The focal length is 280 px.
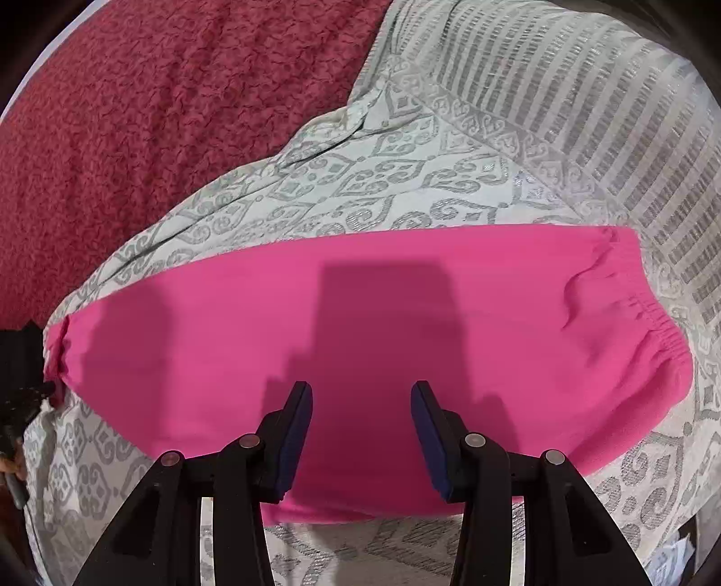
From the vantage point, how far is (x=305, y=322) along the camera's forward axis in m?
0.18

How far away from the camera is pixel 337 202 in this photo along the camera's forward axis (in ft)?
0.89

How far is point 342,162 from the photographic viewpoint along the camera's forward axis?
0.32 metres

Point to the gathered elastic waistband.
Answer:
(659, 330)

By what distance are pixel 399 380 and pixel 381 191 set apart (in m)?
0.20

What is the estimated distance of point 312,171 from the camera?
319 millimetres

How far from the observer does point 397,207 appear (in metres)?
0.24

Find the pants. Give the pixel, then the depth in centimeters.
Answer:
[405, 316], 17.2 centimeters

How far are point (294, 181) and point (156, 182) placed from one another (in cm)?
21.4

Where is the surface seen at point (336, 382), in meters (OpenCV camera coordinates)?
(-0.013, 0.040, 0.158)

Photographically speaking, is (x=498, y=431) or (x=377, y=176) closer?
(x=498, y=431)

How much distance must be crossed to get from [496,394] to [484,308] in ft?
0.18

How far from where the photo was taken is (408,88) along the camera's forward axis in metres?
0.27

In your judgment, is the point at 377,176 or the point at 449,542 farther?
the point at 377,176

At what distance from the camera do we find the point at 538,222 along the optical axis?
7.69 inches

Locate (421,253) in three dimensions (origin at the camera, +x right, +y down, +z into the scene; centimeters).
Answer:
(4.3, -4.2, 18.8)

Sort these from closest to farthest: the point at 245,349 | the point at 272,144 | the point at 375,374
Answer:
the point at 375,374 → the point at 245,349 → the point at 272,144

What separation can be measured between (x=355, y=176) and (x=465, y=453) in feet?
1.01

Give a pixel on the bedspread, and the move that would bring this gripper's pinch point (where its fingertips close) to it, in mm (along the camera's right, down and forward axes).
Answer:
(360,181), offset (1, -185, 160)

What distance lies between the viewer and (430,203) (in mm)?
236
